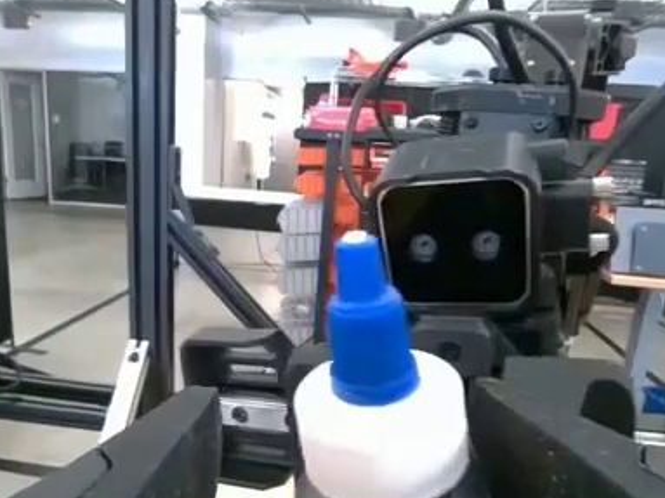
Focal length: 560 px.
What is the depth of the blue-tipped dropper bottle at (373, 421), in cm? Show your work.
Physical size ~ 2.9 cm
Opposite edges: (298, 423), (466, 420)
Apparent size = sqrt((466 - 298)**2 + (423 - 420)**2) = 168 px
Distance = focal length * physical size / apparent size = 560 * 2.9 / 168 = 9.7 cm
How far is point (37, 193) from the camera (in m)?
5.096
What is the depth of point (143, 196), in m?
0.522
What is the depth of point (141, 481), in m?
0.066
